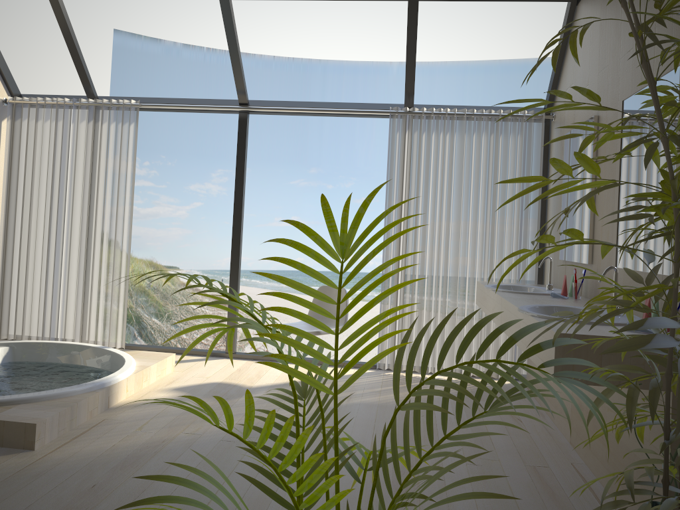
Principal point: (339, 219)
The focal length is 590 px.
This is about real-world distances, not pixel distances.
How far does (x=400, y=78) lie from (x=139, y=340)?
360 inches

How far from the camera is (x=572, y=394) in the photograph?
126 inches

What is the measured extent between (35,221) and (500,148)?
12.8 ft

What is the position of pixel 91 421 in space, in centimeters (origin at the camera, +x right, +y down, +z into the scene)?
(-134, 109, 317)

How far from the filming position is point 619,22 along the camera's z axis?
10.3 ft

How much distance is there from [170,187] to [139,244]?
1549 millimetres

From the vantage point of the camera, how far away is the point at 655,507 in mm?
1030

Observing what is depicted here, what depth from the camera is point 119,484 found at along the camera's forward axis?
7.98 feet

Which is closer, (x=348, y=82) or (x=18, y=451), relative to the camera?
(x=18, y=451)

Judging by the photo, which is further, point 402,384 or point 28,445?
point 402,384

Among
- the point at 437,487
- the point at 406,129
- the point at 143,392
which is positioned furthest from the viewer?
the point at 406,129

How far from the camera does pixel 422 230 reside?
4.64m

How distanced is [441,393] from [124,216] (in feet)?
14.5

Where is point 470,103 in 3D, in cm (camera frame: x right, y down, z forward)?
(325, -290, 1465)

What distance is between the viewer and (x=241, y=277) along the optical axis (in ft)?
49.0

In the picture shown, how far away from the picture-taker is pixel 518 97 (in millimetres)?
14300

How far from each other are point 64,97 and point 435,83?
11.1 m

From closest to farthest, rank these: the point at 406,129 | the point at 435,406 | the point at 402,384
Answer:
the point at 435,406, the point at 402,384, the point at 406,129

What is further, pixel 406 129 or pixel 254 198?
pixel 254 198

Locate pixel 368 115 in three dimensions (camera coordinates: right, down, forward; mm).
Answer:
(230, -850, 4783)

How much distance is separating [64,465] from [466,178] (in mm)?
3291

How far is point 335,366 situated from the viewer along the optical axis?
967 millimetres

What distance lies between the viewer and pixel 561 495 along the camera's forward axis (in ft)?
8.38
